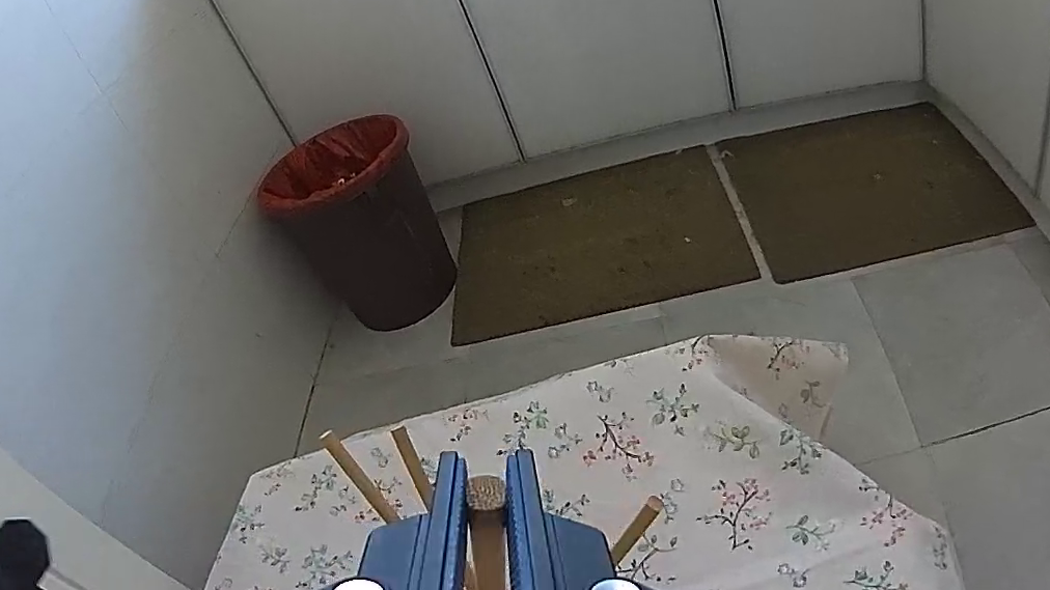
- need width of the trash bin
No need to be exact. Reply in plain English.
- roughly 22 cm
- Need depth of the trash bin from the camera. No need to be exact. Reply in plain English.
- Somewhere near 89 cm.
- How long is the trash bin please? No need to be exact. Reply in plain English.
- I'd say 37 cm.
